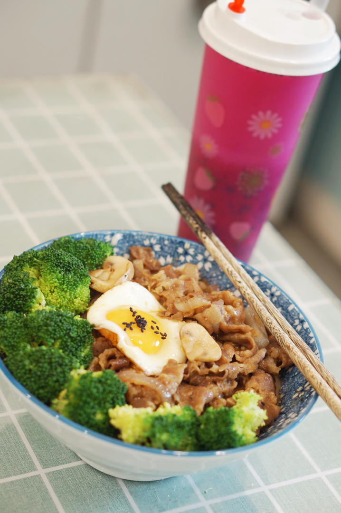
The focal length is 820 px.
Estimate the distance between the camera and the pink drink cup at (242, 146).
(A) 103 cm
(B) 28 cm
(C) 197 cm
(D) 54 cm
(D) 54 cm
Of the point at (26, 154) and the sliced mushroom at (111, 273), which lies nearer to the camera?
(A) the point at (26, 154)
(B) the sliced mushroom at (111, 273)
(B) the sliced mushroom at (111, 273)
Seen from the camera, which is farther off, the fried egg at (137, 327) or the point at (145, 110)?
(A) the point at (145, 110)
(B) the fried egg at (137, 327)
(A) the point at (145, 110)
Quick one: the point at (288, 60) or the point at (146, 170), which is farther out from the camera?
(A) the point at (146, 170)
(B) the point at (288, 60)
(A) the point at (146, 170)
